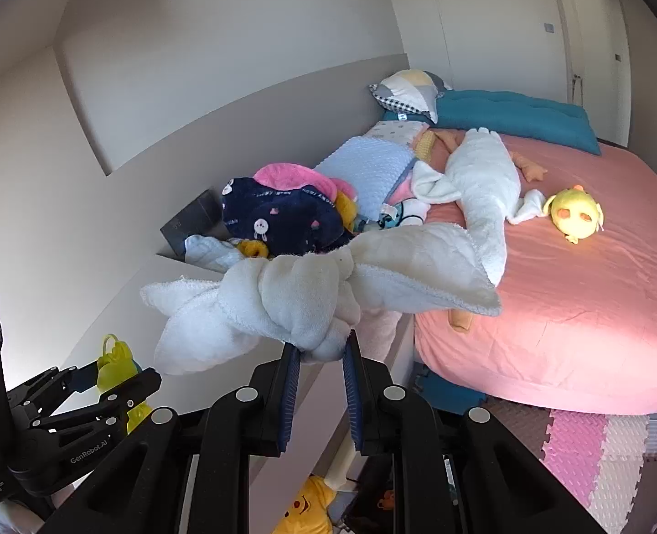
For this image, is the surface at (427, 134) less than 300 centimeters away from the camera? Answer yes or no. yes
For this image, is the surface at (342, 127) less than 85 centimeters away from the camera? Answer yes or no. no
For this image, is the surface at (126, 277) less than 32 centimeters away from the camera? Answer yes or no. no
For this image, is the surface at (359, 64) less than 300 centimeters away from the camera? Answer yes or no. yes
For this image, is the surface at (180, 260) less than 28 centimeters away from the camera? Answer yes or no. no
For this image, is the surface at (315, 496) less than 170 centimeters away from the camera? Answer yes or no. yes
